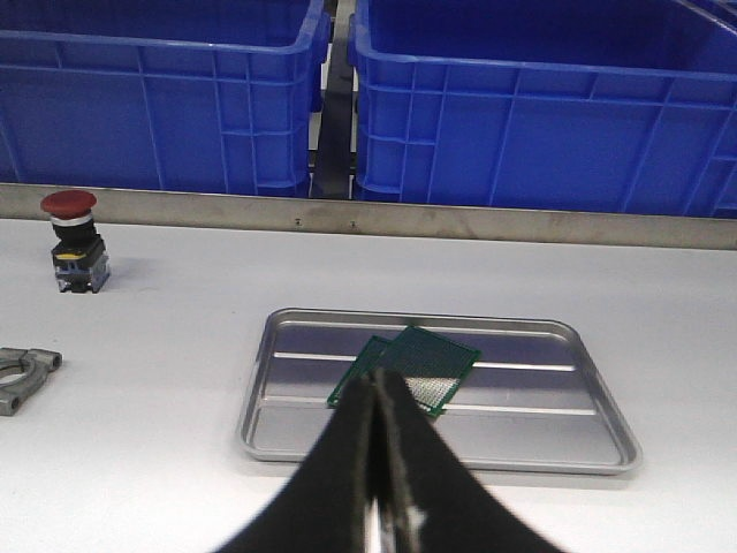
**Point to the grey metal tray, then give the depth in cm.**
[542, 396], 38.3 centimetres

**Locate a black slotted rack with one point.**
can't see any black slotted rack

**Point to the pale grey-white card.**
not in this picture

